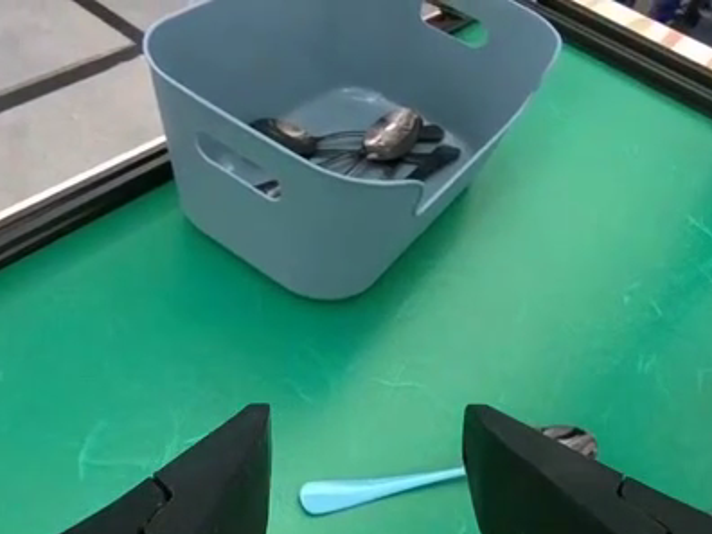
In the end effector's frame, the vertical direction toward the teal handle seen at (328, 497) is down.
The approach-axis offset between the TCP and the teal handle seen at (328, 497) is 15.6 cm.
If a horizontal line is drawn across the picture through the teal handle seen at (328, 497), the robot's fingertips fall above it.
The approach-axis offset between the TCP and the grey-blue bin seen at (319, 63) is 42.7 cm.
